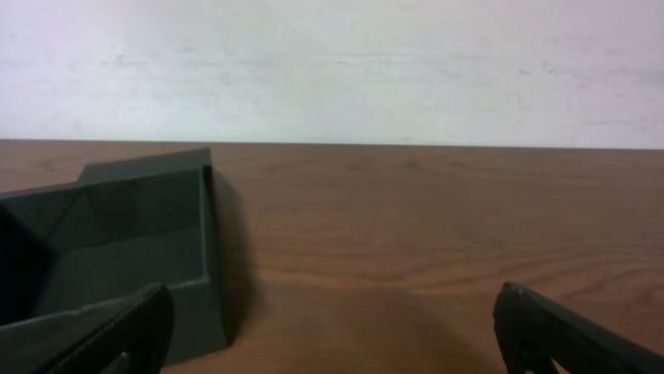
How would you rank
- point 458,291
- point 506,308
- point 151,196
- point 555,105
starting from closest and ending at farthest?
point 506,308
point 458,291
point 151,196
point 555,105

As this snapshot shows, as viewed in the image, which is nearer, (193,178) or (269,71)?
(193,178)

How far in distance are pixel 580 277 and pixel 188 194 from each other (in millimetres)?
412

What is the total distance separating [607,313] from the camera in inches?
11.39

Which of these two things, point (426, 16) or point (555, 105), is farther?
point (555, 105)

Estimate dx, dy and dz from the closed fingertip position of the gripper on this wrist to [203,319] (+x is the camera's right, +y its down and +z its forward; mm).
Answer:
(-90, 61, 146)

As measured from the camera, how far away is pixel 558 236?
1.244 ft

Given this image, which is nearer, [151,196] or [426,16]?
[151,196]

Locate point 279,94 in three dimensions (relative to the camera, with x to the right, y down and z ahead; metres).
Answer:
(-0.086, -0.160, 0.587)

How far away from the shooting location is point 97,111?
63.6 centimetres

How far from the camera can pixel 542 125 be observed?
0.581 meters

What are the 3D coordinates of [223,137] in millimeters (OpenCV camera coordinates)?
(-199, -91, 636)

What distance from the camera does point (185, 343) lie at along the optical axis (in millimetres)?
248

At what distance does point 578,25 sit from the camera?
1.676 ft

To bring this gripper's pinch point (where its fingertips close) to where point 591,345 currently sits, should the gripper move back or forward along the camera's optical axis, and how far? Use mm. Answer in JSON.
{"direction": "back", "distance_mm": 33}

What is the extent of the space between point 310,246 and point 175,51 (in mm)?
428

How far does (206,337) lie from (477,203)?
0.356 meters

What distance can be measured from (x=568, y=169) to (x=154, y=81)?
27.84 inches

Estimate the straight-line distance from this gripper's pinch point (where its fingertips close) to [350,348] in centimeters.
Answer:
19.7

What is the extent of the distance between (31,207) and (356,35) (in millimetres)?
473

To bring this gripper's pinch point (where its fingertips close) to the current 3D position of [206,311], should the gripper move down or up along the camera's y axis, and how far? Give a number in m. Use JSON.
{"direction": "down", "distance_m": 0.054}

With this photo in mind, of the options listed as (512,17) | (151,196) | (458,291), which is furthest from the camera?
(512,17)

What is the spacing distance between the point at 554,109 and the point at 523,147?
0.077 meters

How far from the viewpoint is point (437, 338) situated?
0.272 m

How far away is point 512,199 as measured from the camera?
447mm

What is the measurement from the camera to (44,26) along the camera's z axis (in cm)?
57.2

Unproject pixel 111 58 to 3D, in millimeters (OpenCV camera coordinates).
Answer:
(-382, -223, 585)
